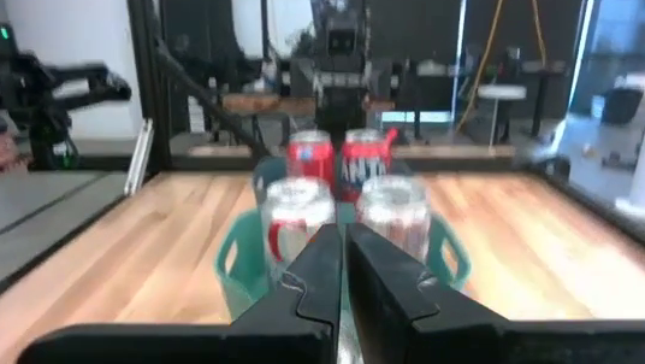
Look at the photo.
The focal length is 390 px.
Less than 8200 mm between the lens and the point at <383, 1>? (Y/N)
Y
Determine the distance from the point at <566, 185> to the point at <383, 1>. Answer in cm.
341.0 cm
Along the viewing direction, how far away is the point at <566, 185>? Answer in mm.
666 mm
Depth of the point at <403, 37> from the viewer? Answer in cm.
369.7 cm
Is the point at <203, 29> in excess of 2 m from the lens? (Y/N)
Y
